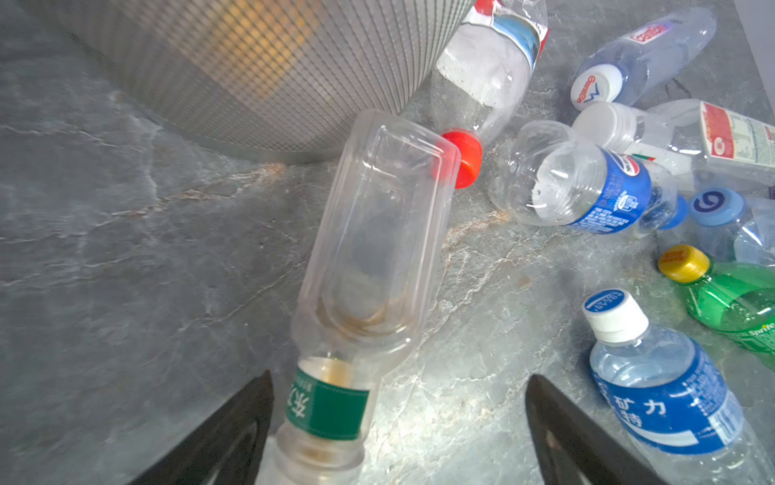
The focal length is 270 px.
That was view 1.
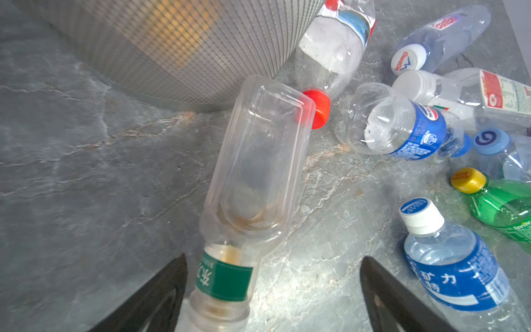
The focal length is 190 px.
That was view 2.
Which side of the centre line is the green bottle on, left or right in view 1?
right
